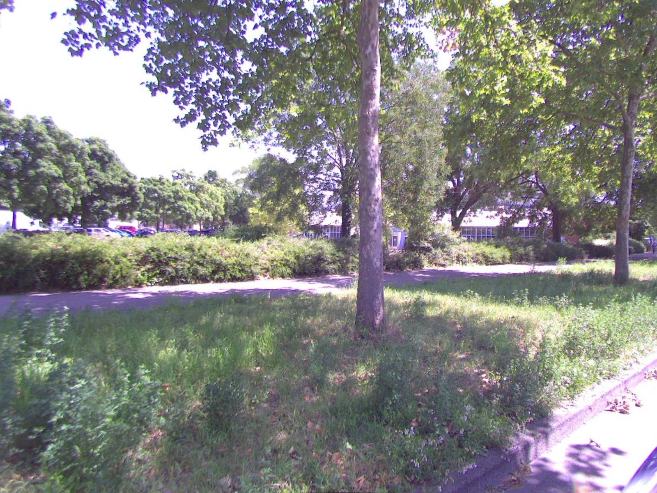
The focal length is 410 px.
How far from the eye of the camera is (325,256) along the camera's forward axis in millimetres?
14359

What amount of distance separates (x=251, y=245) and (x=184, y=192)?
144 ft

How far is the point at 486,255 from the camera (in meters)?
21.7

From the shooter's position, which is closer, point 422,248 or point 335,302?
point 335,302

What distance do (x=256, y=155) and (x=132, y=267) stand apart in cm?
1155

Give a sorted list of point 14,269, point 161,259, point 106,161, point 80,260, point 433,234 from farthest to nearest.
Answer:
point 106,161 > point 433,234 > point 161,259 > point 80,260 > point 14,269

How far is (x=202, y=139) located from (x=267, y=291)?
428 cm

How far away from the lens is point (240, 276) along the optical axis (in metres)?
12.4

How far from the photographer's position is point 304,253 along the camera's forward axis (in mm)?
14040

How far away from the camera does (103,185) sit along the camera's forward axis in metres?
37.0

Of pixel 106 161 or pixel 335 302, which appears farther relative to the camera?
pixel 106 161

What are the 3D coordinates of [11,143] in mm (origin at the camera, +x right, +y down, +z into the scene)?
(-21856, -6817, 29028)

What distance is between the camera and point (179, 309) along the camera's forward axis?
6.58m

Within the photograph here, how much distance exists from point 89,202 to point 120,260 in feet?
100

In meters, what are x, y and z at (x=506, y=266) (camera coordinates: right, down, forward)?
(9.00, 0.97, 20.22)

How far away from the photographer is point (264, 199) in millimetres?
22838

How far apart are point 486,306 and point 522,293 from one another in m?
2.48

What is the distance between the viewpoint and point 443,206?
32.8m

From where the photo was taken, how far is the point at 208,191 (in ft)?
219

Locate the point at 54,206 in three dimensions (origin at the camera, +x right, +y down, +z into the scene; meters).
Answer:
(-20.24, -2.84, 31.02)

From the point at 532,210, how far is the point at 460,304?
34.8m

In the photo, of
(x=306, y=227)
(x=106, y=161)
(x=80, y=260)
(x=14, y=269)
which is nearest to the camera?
(x=14, y=269)

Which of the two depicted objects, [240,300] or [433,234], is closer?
[240,300]
